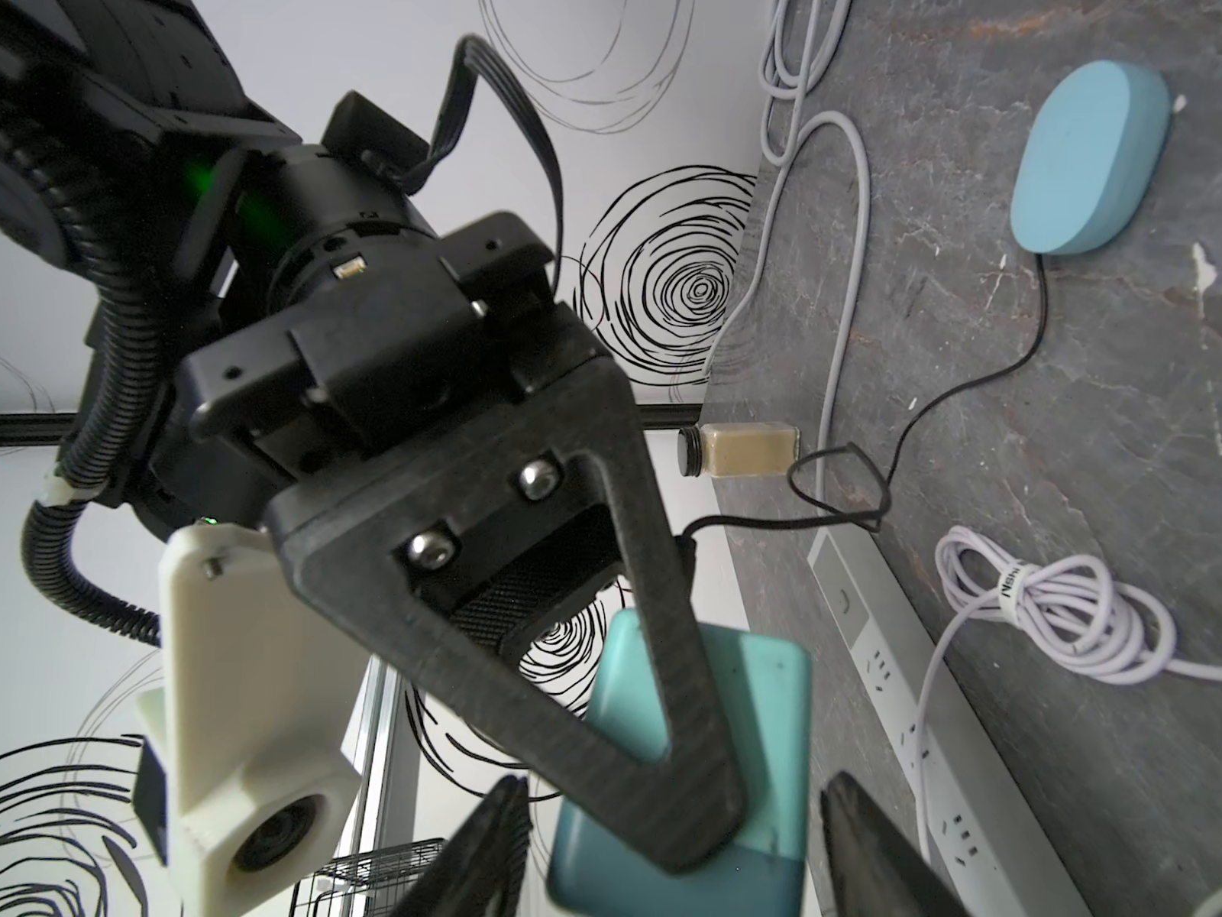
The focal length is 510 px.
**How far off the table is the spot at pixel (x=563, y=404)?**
Its height is 21.4 cm.

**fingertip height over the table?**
The drop is 19.7 cm.

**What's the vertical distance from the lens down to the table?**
It's 21.5 cm up.

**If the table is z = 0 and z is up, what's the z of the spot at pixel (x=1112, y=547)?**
Its height is 0.0 cm.

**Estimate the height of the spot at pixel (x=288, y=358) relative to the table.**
Its height is 25.9 cm.

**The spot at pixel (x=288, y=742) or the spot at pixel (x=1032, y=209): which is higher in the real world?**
It's the spot at pixel (x=288, y=742).

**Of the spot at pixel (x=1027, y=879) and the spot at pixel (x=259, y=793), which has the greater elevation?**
It's the spot at pixel (x=259, y=793).

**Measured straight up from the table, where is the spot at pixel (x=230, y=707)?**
It's 29.2 cm up.

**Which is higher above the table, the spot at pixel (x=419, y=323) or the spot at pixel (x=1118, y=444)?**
The spot at pixel (x=419, y=323) is higher.

